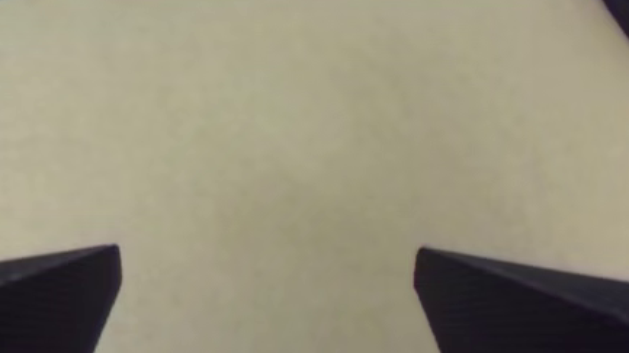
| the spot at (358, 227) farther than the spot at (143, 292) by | 52 mm |
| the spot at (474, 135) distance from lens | 374 mm |
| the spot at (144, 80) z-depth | 327 mm |
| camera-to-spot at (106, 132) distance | 302 mm |
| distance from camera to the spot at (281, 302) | 280 mm |
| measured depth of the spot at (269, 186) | 312 mm |
